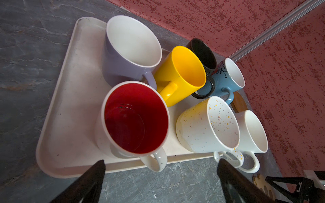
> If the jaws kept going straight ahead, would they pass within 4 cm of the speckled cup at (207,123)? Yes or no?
No.
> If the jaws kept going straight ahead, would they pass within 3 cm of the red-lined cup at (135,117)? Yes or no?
No.
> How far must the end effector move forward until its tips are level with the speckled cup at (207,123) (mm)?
About 82 mm along the axis.
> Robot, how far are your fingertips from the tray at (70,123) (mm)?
About 146 mm from the tray at (70,123).
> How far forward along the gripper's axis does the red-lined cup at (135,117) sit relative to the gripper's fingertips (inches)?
4.4 in ahead.
